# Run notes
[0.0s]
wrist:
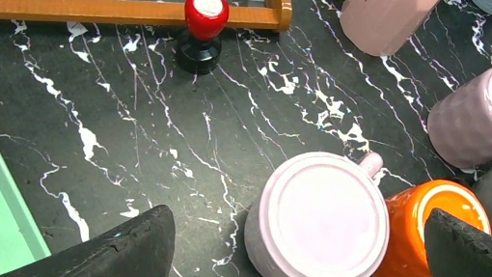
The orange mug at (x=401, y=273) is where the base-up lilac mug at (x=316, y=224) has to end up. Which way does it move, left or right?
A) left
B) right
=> B)
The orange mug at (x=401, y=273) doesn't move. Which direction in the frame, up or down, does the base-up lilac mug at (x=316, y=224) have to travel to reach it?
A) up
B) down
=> B)
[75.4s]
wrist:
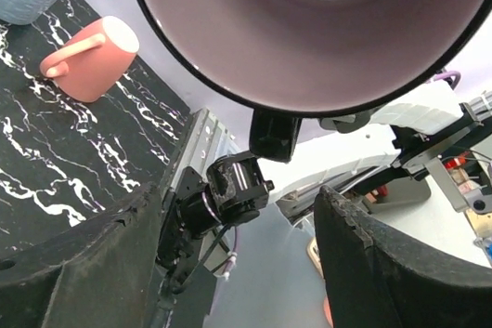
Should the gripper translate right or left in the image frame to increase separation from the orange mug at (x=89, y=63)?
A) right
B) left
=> A)
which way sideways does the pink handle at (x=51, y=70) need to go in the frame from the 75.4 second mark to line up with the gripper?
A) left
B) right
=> B)
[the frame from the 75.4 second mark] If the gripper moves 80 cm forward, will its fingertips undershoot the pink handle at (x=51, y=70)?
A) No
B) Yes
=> A)
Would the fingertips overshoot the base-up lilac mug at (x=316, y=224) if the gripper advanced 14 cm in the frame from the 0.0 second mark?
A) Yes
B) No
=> A)
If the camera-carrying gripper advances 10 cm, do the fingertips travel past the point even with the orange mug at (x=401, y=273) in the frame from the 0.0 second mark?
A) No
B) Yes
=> B)
